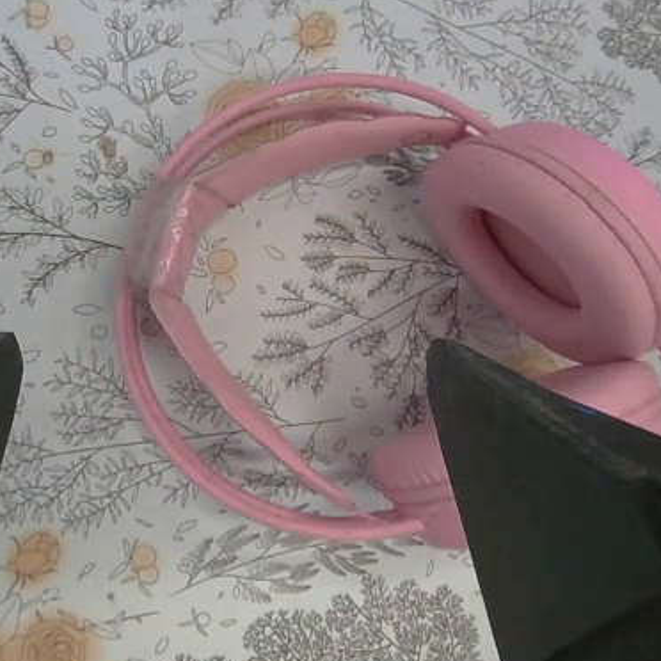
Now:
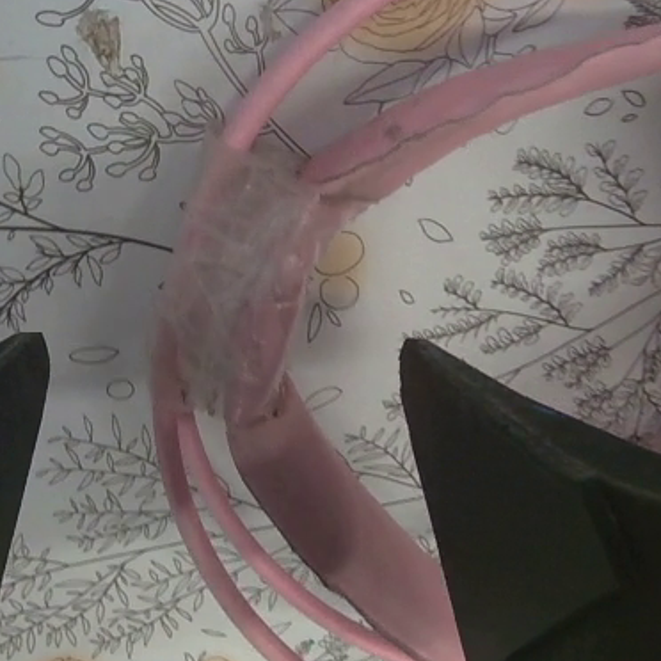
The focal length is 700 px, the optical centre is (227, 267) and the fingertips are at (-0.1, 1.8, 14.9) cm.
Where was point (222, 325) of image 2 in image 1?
[150, 244]
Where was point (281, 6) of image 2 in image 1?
[191, 137]
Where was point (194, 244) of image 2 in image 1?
[140, 216]
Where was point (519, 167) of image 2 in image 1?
[317, 222]
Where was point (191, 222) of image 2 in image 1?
[140, 210]
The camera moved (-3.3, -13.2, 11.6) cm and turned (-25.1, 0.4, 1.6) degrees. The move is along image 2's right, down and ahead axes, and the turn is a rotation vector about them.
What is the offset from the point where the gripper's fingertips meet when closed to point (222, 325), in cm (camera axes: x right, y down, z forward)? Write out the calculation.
In image 1: (150, 244)
Lens distortion: small
Corrected for the turn = (150, 244) rotated by (25.1, -0.4, -1.6) degrees = (130, -87)
Parallax in y = -87 − 325 = -412 px
Pixels from centre = -87 − 267 = -354 px
Depth = (focal length × move down − pixels from centre × move ahead) / parallax = (700 × (-13.2) − (-354) × 11.6) / (-412) = (-9240 − (-4106.4)) / (-412) = -5133.6 / (-412) = 12.5 cm
Right of the camera = (x − centre x) × depth / focal length = (222 − 227) × 12.5 / 700 = -0.1 cm
Down from the camera = (y − centre y) × depth / focal length = (325 − 267) × 12.5 / 700 = 1.0 cm
From the fingertips = (right, down, depth) − fingertips = (-0.1, 1.0, 12.5) − (-0.1, 1.8, 14.9) = (0.0, -0.8, -2.4) cm
Would closing now pinch that exact spot? no
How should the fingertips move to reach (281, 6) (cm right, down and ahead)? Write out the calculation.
In image 1: (191, 137)
Lens distortion: small
Corrected for the turn = (191, 137) rotated by (25.1, -0.4, -1.6) degrees = (169, -233)
Parallax in y = -233 − 6 = -239 px
Pixels from centre = -233 − 267 = -500 px
Depth = (focal length × move down − pixels from centre × move ahead) / parallax = (700 × (-13.2) − (-500) × 11.6) / (-239) = (-9240 − (-5800)) / (-239) = -3440 / (-239) = 14.4 cm
Right of the camera = (x − centre x) × depth / focal length = (281 − 227) × 14.4 / 700 = 1.1 cm
Down from the camera = (y − centre y) × depth / focal length = (6 − 267) × 14.4 / 700 = -5.4 cm
From the fingertips = (right, down, depth) − fingertips = (1.1, -5.4, 14.4) − (-0.1, 1.8, 14.9) = (1.2, -7.2, -0.5) cm
Would closing now pinch that exact spot? no
